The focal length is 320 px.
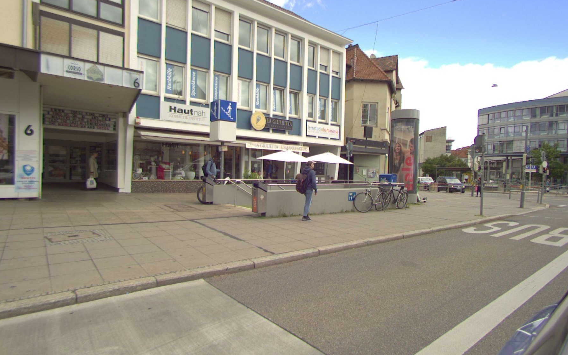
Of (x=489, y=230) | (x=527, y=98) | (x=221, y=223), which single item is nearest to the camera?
(x=221, y=223)

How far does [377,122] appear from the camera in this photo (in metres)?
25.5

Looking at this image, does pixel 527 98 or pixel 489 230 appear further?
pixel 527 98

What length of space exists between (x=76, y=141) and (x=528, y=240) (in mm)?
20282

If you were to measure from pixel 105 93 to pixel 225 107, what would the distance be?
3.99 meters

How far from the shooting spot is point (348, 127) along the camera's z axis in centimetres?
2552

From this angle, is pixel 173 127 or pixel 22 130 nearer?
pixel 22 130

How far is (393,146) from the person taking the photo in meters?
17.2

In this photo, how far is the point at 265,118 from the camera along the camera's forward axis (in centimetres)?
1749

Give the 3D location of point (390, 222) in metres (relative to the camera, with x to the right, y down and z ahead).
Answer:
(3.04, 1.22, 9.14)

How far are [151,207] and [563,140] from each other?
273 ft

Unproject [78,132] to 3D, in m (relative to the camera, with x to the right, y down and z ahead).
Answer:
(-9.84, -2.08, 14.76)

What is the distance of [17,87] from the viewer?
8.56 metres

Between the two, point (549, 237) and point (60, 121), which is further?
point (60, 121)

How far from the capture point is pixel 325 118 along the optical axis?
2108 cm

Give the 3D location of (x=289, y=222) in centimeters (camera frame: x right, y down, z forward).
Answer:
(15, 110, 811)

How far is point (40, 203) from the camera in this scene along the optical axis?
27.7ft

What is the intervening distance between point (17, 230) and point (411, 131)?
16.2 metres

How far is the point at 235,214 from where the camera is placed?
9125mm

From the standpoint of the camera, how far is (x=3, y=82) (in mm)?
8386

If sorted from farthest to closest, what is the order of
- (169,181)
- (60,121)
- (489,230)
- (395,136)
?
(395,136) → (169,181) → (60,121) → (489,230)

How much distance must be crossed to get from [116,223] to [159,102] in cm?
862

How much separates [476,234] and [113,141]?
52.6 ft
